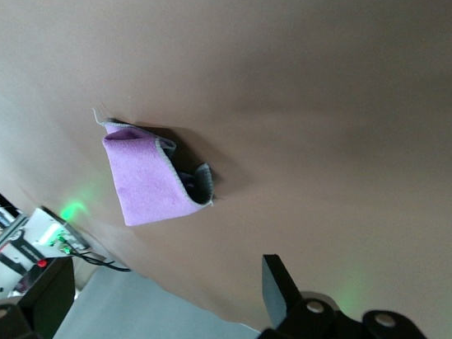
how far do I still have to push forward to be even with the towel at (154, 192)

0.169 m

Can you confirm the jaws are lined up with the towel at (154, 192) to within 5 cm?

Yes

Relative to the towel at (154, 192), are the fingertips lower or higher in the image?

Lower

